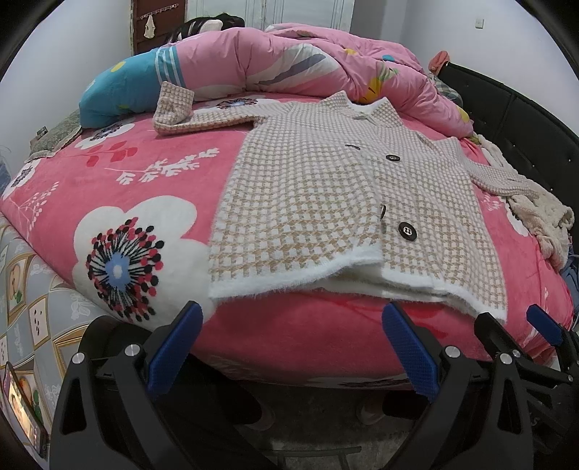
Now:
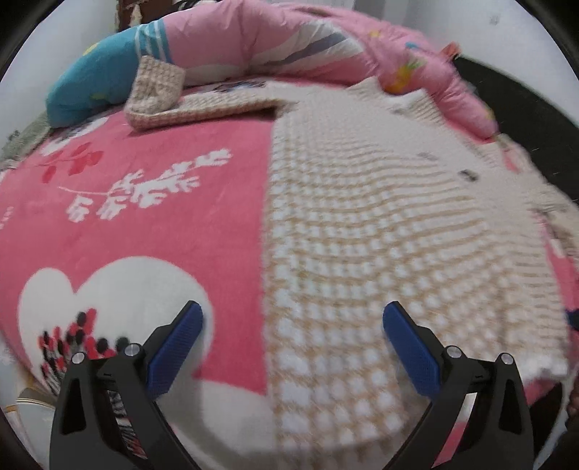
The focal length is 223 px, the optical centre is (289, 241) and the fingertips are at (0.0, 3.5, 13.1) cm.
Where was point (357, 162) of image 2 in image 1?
[291, 151]
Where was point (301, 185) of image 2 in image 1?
[251, 165]
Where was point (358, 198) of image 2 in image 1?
[283, 169]
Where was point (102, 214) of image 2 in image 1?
[143, 180]
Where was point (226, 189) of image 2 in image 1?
[213, 168]
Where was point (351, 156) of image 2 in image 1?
[289, 149]
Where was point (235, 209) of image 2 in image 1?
[215, 176]
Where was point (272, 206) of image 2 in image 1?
[232, 173]
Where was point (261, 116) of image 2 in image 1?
[243, 127]
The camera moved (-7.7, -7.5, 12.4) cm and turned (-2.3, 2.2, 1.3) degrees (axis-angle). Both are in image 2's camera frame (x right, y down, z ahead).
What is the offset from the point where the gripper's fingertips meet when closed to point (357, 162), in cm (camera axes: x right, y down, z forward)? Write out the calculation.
Same point in image 1: (291, 151)
Lens distortion: too large to triangulate
Estimated depth ≈ 19.0 cm
Right of the camera ≈ 6.3 cm
Down from the camera ≈ -7.3 cm
From the fingertips = (right, down, depth) - fingertips = (6.3, -7.3, 19.0) - (0.0, 3.5, 13.1) = (6.3, -10.8, 5.9) cm
If I closed now, would that point be between the fingertips? no
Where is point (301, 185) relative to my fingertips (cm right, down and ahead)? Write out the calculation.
Same point in image 1: (251, 165)
Lens distortion: too large to triangulate
Estimated depth ≈ 16.2 cm
Right of the camera = (x - centre x) × depth / focal length = (301 - 289) × 16.2 / 223 = 0.9 cm
Down from the camera = (y - centre y) × depth / focal length = (185 - 241) × 16.2 / 223 = -4.1 cm
From the fingertips = (right, down, depth) - fingertips = (0.9, -4.1, 16.2) - (0.0, 3.5, 13.1) = (0.9, -7.6, 3.1) cm
If I closed now, would that point be between the fingertips? no
